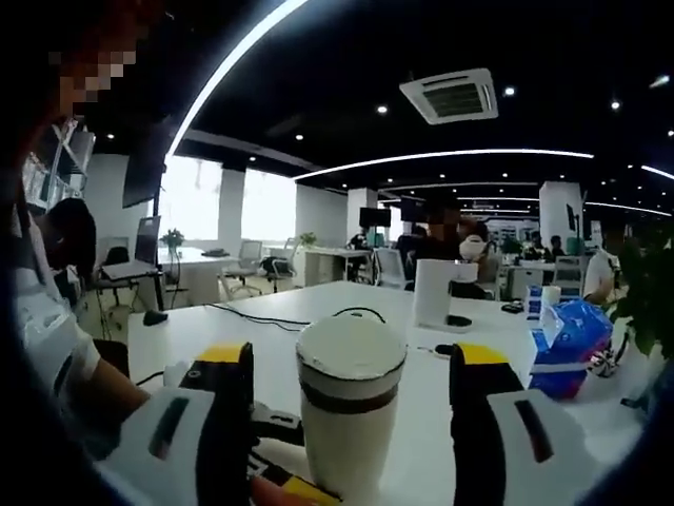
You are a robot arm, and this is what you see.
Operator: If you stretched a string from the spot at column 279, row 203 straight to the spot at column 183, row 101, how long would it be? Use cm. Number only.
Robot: 401
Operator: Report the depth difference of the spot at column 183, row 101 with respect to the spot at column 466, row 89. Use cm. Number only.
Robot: 37
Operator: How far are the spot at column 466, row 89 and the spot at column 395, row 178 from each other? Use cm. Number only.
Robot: 431
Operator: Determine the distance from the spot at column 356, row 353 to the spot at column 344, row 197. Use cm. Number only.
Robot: 666
